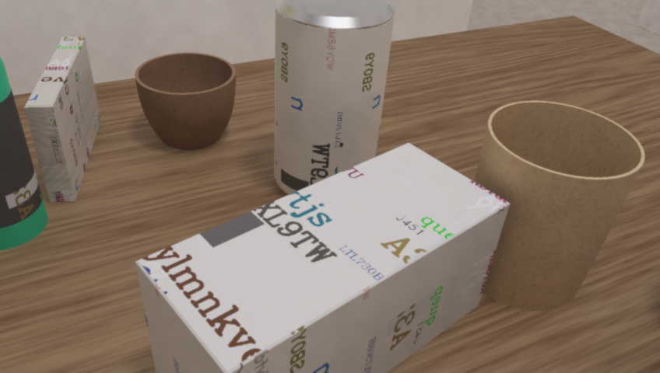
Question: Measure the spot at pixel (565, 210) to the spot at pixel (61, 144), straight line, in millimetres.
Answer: 271 millimetres

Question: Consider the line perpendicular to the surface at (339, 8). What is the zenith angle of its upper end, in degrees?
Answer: 0 degrees

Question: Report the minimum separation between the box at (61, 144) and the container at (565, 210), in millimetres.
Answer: 231 millimetres

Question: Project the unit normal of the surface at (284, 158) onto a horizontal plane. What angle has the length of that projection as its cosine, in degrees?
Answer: 0 degrees

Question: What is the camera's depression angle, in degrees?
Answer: 36 degrees

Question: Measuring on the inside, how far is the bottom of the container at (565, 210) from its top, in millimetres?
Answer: 85 millimetres

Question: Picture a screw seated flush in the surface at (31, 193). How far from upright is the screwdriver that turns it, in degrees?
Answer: 90 degrees

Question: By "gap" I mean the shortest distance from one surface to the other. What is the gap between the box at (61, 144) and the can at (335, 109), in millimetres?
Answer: 122 millimetres

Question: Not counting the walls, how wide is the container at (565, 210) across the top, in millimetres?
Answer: 70 millimetres

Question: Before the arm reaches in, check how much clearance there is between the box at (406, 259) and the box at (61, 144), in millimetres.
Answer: 142 millimetres

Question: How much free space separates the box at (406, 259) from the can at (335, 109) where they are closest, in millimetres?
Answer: 40 millimetres

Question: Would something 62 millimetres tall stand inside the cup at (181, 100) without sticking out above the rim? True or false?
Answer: False

